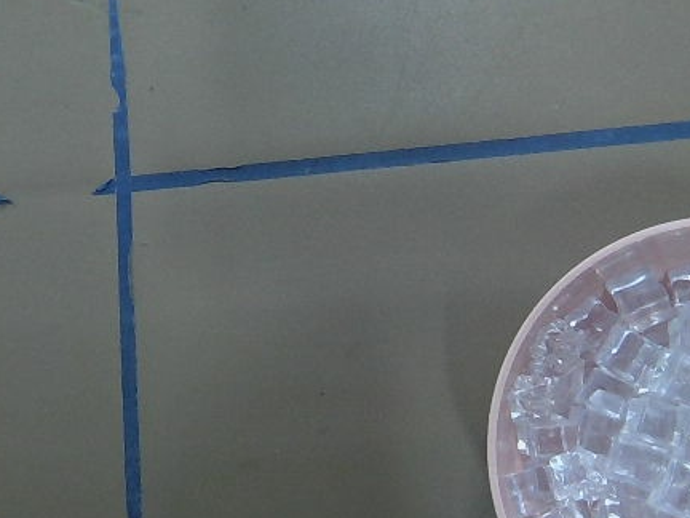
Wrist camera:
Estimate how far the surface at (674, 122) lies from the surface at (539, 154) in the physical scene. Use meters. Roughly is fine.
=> about 0.08 m
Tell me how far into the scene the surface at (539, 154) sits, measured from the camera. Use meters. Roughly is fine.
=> about 0.43 m
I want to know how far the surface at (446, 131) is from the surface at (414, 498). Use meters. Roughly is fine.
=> about 0.21 m
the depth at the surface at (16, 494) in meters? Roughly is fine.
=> about 0.43 m
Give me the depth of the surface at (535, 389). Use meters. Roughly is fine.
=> about 0.37 m
